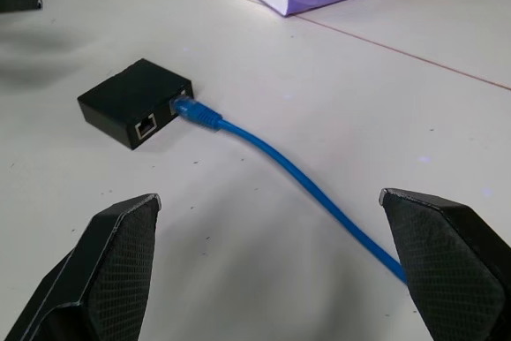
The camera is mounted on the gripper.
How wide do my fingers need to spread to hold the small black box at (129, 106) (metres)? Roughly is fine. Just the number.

0.06

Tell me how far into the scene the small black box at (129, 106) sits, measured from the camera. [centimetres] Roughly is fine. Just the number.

20

